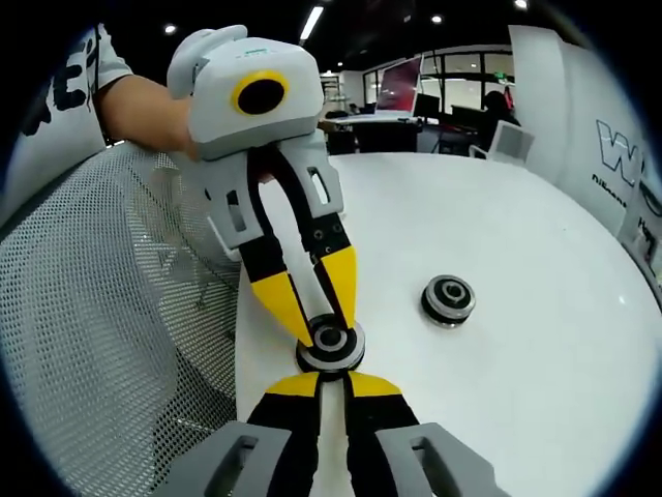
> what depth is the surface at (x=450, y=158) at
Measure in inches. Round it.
22 in.
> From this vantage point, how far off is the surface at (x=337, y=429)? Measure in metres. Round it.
0.10 m.
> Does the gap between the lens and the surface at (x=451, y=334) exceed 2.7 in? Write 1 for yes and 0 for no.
1
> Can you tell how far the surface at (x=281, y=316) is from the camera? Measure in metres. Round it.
0.11 m.
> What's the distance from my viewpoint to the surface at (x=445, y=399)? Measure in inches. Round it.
4 in.
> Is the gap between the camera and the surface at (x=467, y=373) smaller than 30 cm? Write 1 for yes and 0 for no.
1
